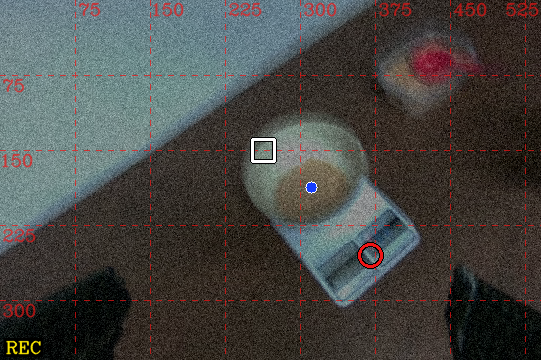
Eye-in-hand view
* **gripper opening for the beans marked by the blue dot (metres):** 0.12
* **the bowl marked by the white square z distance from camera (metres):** 0.51
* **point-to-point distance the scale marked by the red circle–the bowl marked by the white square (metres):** 0.21
